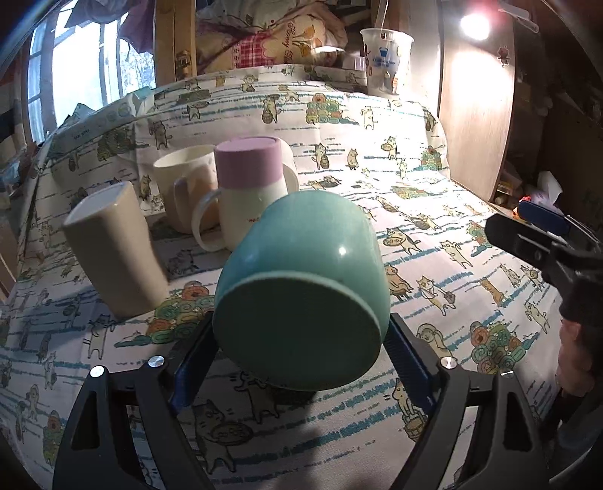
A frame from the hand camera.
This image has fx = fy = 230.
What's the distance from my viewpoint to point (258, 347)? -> Maybe 3.5 in.
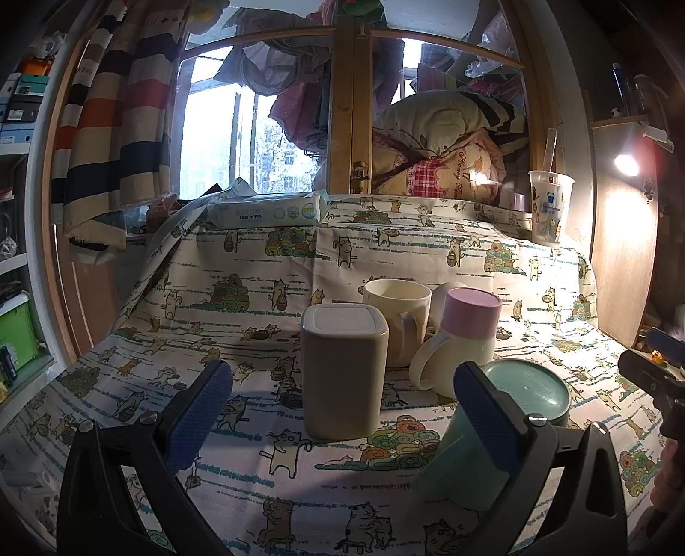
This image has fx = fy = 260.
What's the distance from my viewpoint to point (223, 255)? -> Maybe 16.9 in.
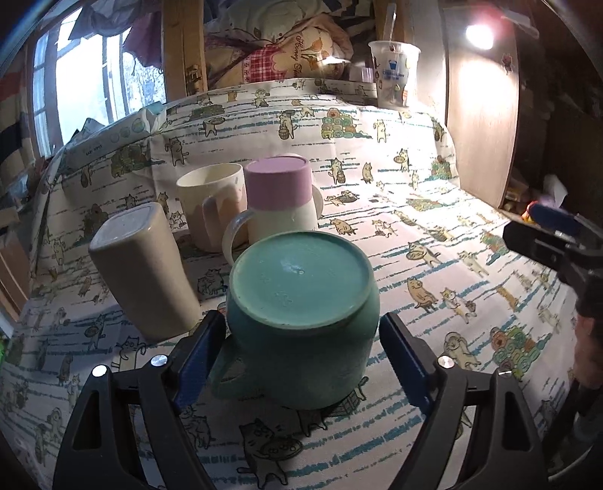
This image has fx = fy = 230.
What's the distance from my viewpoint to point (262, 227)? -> Maybe 8.4 in.
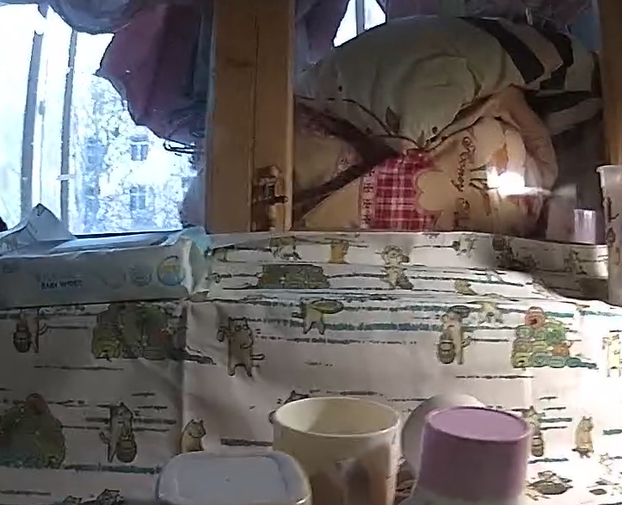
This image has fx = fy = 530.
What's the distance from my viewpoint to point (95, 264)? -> Maybe 17.3 in.
